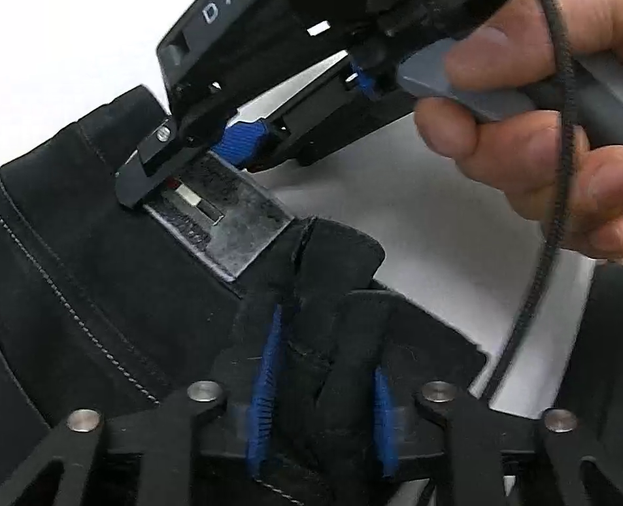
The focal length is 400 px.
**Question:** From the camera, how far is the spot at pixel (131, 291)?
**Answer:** The camera sees the spot at pixel (131, 291) at a depth of 15.6cm.

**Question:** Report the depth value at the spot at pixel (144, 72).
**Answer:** Along the camera's viewing axis, the spot at pixel (144, 72) is 28.0cm out.

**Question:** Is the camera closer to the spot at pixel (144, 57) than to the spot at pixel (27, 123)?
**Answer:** No

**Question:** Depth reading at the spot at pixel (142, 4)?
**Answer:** The estimated depth of the spot at pixel (142, 4) from the camera is 34.5cm.

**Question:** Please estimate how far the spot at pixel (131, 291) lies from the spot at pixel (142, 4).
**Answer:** The Euclidean distance from the spot at pixel (131, 291) to the spot at pixel (142, 4) measures 35.2cm.

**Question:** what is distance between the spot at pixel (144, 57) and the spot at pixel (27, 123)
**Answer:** From the spot at pixel (144, 57) to the spot at pixel (27, 123) it is 11.4cm.

